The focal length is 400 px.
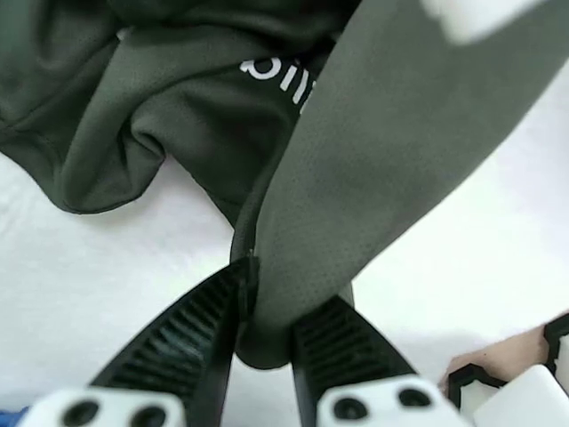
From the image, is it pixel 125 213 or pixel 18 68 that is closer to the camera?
pixel 18 68

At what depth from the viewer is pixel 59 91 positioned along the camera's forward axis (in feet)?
0.484

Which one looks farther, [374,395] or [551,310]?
[551,310]

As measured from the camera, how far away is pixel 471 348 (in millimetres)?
205

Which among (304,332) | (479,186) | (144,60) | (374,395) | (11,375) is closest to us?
(374,395)

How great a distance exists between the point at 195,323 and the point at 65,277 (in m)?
0.129

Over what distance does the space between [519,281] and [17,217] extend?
0.235 metres

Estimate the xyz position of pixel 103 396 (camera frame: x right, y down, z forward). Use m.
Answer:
(-0.033, 0.033, 0.074)

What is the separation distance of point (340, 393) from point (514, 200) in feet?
0.451

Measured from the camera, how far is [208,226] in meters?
0.183

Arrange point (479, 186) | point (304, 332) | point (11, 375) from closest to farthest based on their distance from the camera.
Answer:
point (304, 332)
point (479, 186)
point (11, 375)

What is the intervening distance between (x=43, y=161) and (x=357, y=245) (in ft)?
0.437

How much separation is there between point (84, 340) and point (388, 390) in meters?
0.185

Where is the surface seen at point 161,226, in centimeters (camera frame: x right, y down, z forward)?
(-5.6, 0.5, 18.4)

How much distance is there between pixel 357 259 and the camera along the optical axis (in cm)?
11.0

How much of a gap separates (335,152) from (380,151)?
0.46 inches

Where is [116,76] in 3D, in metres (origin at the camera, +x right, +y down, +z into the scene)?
(-0.055, -0.046, 0.134)

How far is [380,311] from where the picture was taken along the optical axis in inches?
7.81

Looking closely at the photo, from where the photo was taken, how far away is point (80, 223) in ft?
0.606

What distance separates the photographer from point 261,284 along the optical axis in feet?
0.382

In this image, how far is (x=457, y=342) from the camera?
204 mm

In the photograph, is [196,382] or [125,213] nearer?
[196,382]

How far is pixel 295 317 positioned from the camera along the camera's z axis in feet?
0.356
